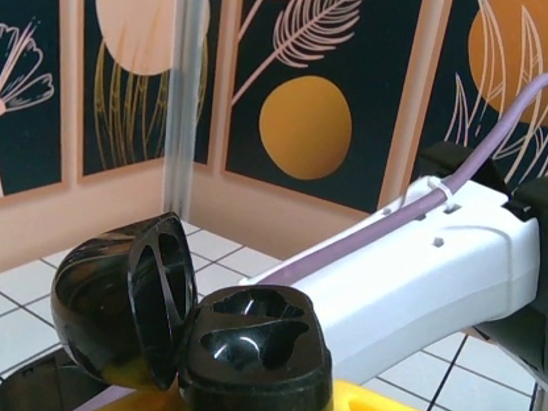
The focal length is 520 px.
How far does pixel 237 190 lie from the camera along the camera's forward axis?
1015mm

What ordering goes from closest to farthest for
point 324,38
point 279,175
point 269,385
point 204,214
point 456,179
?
point 269,385 < point 456,179 < point 324,38 < point 279,175 < point 204,214

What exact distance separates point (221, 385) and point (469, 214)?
194mm

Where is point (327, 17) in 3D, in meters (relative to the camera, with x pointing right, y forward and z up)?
(0.085, 0.852, 0.302)

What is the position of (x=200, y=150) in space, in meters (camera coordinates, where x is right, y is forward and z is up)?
(-0.147, 1.038, 0.109)

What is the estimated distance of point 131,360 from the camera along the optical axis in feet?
0.243

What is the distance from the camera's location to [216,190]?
1.038 metres

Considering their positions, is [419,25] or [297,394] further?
[419,25]

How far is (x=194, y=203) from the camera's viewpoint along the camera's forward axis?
42.25 inches

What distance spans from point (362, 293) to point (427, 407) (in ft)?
1.553

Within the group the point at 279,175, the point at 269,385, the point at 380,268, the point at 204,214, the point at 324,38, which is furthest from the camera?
the point at 204,214

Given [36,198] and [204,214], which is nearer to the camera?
[36,198]

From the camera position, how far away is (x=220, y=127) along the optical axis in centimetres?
100.3

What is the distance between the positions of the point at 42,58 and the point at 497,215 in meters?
0.694

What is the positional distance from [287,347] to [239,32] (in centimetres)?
92.0

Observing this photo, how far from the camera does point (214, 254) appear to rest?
0.908m

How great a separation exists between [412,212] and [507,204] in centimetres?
4.0

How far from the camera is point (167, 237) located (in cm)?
9.5

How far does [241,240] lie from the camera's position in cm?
103.1

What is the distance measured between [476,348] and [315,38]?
539 millimetres

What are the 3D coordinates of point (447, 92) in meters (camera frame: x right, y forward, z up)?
(0.256, 0.791, 0.166)

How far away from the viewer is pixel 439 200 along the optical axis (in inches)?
9.56
